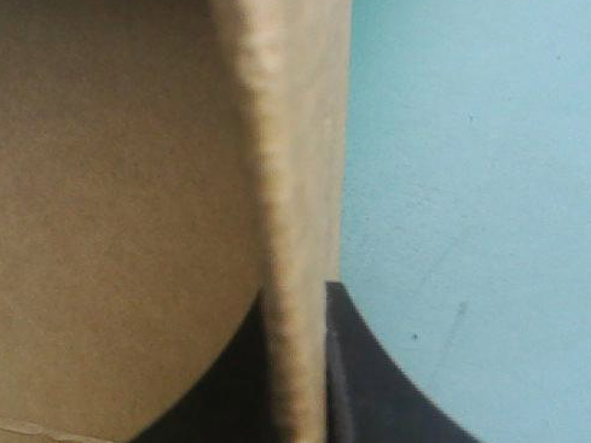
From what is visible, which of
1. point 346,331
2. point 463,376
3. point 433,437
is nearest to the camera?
point 433,437

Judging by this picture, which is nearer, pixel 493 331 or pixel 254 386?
pixel 254 386

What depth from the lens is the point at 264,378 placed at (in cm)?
8.5

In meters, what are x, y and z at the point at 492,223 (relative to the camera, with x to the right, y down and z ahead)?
(0.141, 0.001, 0.432)

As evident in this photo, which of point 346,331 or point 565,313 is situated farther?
point 565,313

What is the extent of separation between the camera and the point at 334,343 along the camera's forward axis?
0.10 m

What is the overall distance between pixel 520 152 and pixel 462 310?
129 millimetres

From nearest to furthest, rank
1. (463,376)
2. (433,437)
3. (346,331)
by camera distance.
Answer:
(433,437), (346,331), (463,376)

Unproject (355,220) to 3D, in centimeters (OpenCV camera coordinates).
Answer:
(4.5, -0.1, 44.3)

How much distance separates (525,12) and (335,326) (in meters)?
0.47

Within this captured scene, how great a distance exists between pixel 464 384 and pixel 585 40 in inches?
11.30

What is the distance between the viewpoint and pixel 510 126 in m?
0.45

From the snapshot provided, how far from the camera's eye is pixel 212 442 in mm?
70

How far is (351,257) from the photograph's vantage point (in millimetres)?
434

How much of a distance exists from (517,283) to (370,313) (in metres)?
0.10

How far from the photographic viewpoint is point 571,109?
454 mm

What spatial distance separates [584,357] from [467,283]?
0.08 m

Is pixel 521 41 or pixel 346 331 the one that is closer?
pixel 346 331

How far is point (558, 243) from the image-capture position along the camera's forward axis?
423 mm

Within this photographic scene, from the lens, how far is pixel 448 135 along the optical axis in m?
0.46

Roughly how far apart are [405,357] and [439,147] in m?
0.16

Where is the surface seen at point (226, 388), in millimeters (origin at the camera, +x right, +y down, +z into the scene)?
(-9, 22, 83)

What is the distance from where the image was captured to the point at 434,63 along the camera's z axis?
0.48m
